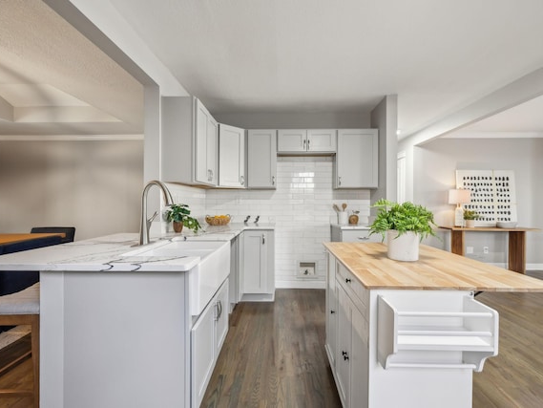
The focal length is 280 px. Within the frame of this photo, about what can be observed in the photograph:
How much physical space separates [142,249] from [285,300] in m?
2.29

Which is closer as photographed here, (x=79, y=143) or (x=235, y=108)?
(x=235, y=108)

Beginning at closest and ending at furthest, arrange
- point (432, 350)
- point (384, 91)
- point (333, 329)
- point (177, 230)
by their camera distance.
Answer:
point (432, 350), point (333, 329), point (177, 230), point (384, 91)

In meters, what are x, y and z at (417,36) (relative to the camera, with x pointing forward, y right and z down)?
(2.28, 1.21, -1.38)

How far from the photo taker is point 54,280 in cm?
134

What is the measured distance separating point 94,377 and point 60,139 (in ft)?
17.7

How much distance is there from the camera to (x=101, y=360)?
134 centimetres

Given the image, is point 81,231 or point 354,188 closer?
point 354,188

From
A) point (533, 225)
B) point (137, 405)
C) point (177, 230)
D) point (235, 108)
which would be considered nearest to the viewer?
point (137, 405)

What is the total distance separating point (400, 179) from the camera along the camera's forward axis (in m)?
6.17

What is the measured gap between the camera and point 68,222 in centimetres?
526

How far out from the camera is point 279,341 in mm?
2517

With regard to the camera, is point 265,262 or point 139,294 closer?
point 139,294

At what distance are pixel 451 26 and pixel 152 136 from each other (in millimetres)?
2687

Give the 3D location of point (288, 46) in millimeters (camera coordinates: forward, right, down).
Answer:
(2431, 153, -1380)

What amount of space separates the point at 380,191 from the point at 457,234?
236 cm

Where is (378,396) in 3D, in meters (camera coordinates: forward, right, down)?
(1.16, 0.45, 0.80)

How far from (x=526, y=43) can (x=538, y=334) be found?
2.65m

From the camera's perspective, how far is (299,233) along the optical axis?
13.9 ft

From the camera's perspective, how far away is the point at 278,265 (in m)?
4.25

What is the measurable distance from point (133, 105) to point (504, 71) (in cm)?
441

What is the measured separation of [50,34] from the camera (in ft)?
7.34

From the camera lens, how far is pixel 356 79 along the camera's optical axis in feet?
10.1
